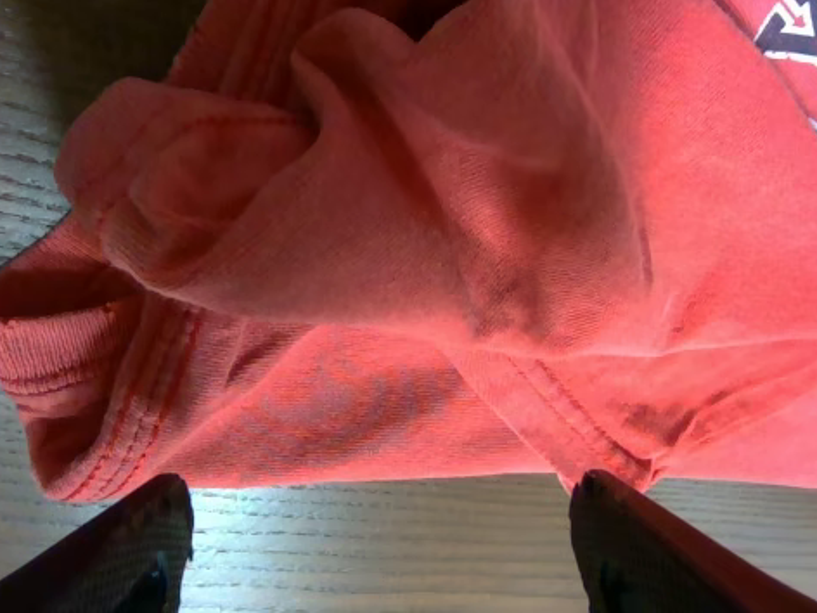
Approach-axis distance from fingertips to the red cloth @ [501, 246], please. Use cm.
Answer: 3.1 cm
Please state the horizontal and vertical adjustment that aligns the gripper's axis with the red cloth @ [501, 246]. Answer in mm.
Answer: right by 23 mm, up by 34 mm
